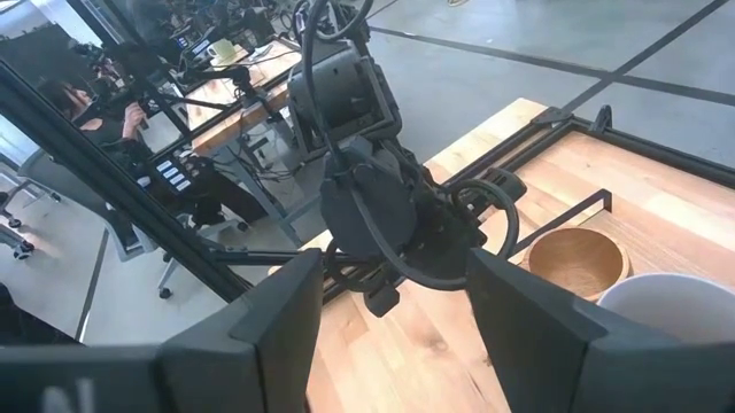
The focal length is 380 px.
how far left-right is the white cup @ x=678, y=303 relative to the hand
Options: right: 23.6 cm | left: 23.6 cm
right: 23.6 cm

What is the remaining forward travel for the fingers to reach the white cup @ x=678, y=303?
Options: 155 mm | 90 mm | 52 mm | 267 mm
155 mm

